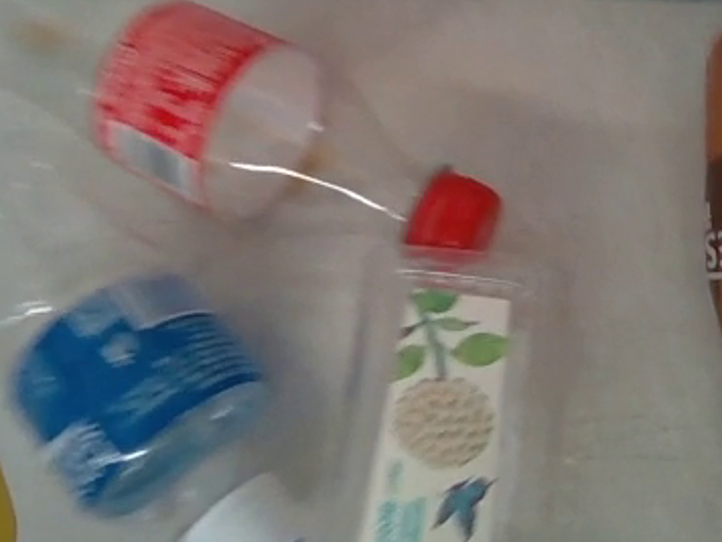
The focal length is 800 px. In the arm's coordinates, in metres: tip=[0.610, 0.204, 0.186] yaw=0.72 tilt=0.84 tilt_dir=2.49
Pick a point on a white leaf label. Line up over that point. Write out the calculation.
White leaf label: at (439, 453)
Going straight down, the gripper lands at: (486, 494)
Error right in the picture ≈ -0.011 m
Error up in the picture ≈ 0.010 m
Picture right, in the arm's axes = (cos(yaw), sin(yaw)) = (cos(0.72), sin(0.72)) = (0.752, 0.659)
Picture up, in the arm's axes = (-sin(yaw), cos(yaw)) = (-0.659, 0.752)
Move = error right × picture right + error up × picture up = -0.011 × (0.752, 0.659) + 0.010 × (-0.659, 0.752) = (-0.015, 0.000) m
Goal = tip + move = (0.610, 0.204) + (-0.015, 0.000) = (0.595, 0.204) m
Length of the move = √((-0.015)² + 0.000²) = 0.015 m
Lined up already (within 0.02 m)? 0.015 < 0.02, so yes
